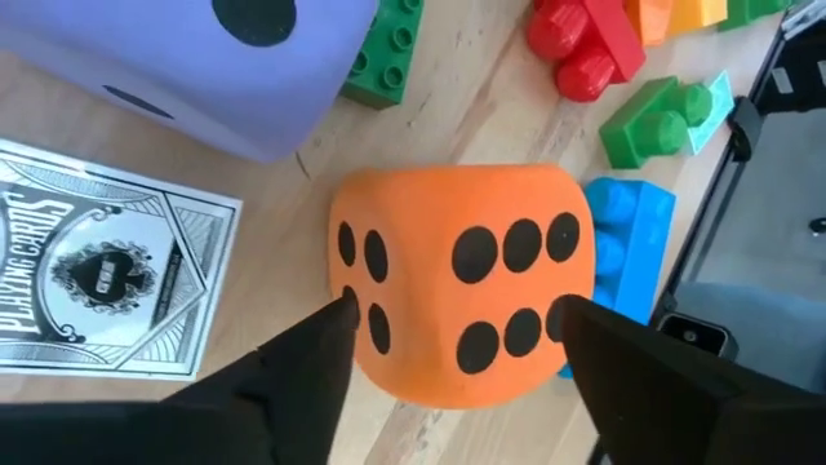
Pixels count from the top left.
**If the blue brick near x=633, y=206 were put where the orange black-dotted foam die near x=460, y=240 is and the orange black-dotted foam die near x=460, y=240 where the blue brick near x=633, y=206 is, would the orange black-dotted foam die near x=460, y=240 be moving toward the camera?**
no

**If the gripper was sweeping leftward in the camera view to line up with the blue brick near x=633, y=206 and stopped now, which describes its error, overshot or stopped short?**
overshot

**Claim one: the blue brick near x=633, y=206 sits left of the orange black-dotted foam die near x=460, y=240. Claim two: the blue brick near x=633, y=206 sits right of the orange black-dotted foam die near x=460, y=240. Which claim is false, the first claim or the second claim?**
the first claim

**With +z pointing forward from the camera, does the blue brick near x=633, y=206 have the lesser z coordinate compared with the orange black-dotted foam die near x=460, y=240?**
no

